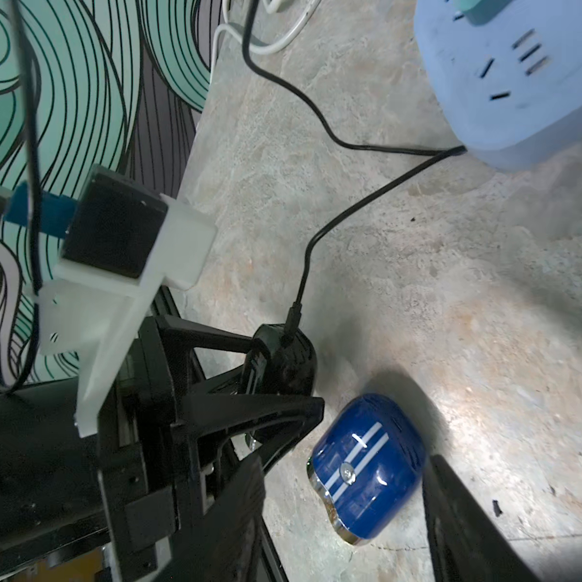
Q1. Picture a shutter sliding up over the image from the bottom. Which gets covered first: the light-blue power cube at (569, 75) or the blue shaver at (366, 463)?
A1. the blue shaver

Q2. In a coordinate system for this image where y increases upward, would the light-blue power cube at (569, 75) get a higher y value than the blue shaver at (366, 463)?
A2. yes

Q3. Reading the objects left to right like words in a sentence, does the blue shaver at (366, 463) come after or before the light-blue power cube at (569, 75)?
A3. before

Q4. In a swap of the light-blue power cube at (569, 75) and the blue shaver at (366, 463), is the light-blue power cube at (569, 75)'s trip across the image toward the right or left?
A4. left

